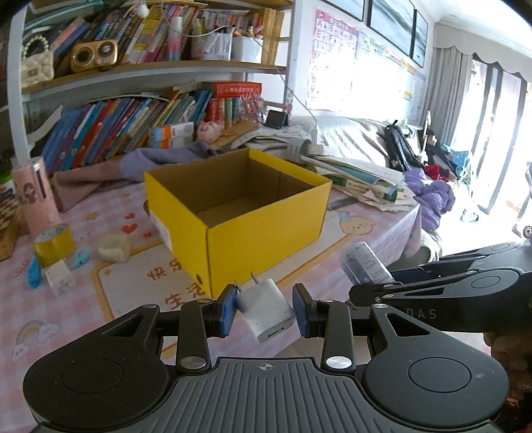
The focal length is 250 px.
In which direction, right or left, would the small white box located at <60, 280> travel across the frame if it were brought toward the middle?
(1) right
(2) left
Answer: (1) right
Turn the photo upside down with a half-turn. Is the white plug charger then to the right or left of the yellow tape roll?
(1) right
(2) left
Answer: (2) left
Imagine walking toward the camera from a point far beyond both objects along its line of sight. Which would you reach first, the white plug charger or the yellow tape roll?
(1) the yellow tape roll
(2) the white plug charger
Answer: (1) the yellow tape roll
Nudge the yellow tape roll a little leftward in the picture: are the white plug charger and the yellow tape roll then further apart or closer together?
(1) closer together
(2) further apart
Answer: (2) further apart
In a depth map coloured red for near and blue for far, would the white plug charger be redder than the yellow tape roll?
(1) no
(2) yes
Answer: (2) yes
